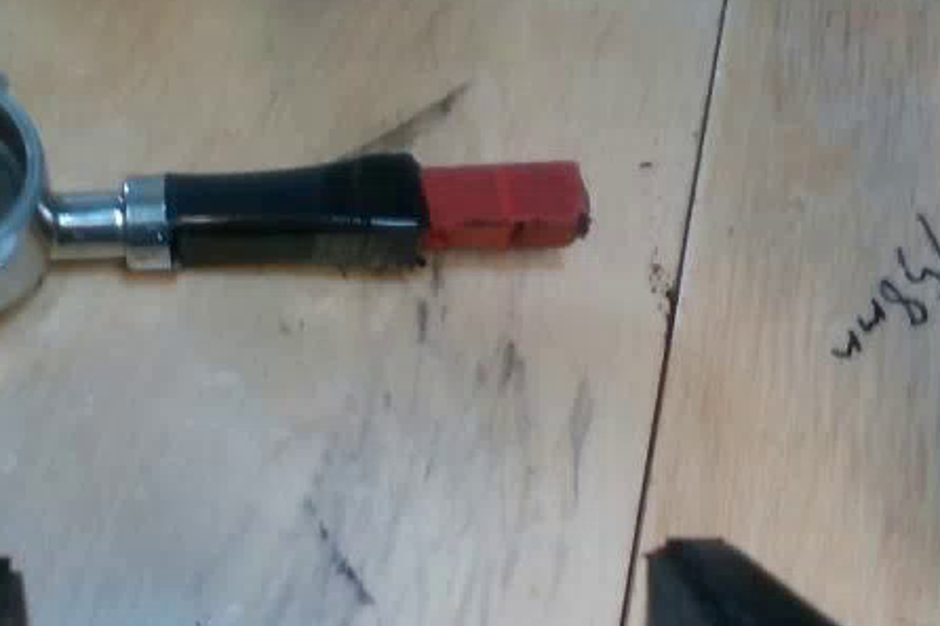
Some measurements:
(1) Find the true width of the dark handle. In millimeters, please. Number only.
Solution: 26
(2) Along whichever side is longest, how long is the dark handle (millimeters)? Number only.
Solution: 70
